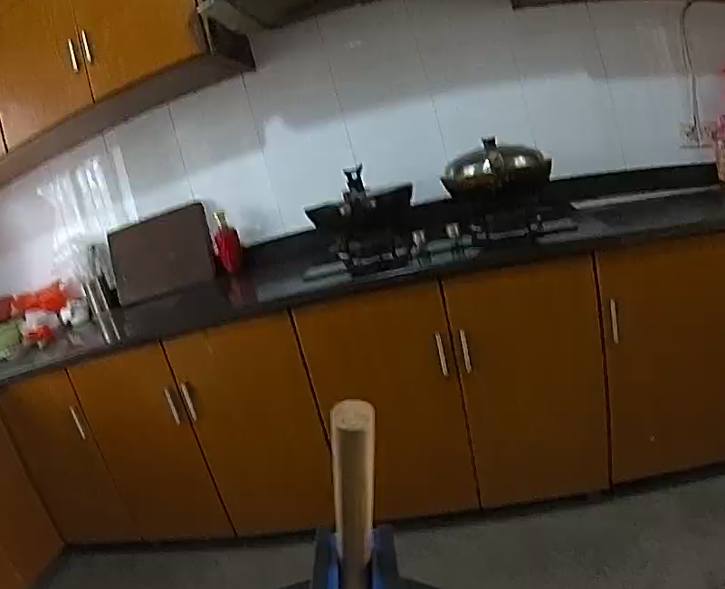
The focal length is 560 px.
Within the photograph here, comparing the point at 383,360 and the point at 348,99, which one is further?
the point at 348,99

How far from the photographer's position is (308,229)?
1907 mm

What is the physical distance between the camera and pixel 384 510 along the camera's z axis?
1496 mm

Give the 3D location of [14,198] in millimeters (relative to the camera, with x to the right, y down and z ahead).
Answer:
(-1486, -490, 2059)

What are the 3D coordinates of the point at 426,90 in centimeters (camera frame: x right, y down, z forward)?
(20.8, -68.0, 175.0)

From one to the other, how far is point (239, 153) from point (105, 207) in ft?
1.949

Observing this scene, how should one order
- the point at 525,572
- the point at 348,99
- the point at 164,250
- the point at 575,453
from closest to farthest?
the point at 525,572
the point at 575,453
the point at 348,99
the point at 164,250

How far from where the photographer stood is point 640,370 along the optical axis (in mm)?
1292

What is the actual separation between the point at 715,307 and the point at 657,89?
842 mm

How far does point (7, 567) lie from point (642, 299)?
2.079 metres

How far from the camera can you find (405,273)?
131.8cm

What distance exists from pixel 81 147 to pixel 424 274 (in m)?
1.512

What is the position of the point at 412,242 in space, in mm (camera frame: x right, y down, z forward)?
(133, -141, 1496)

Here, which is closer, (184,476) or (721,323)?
(721,323)

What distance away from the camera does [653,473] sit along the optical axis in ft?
4.448

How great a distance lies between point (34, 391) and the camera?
156.0 cm

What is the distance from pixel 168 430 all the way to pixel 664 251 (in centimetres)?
142.7

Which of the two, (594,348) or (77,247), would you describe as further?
(77,247)

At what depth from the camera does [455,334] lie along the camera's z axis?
4.390ft

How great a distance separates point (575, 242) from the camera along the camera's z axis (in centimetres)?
124.7

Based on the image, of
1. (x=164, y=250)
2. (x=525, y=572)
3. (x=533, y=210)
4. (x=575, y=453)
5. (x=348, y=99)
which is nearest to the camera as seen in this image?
(x=525, y=572)

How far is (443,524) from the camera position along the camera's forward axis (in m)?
1.512

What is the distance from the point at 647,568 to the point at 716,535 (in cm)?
23.1
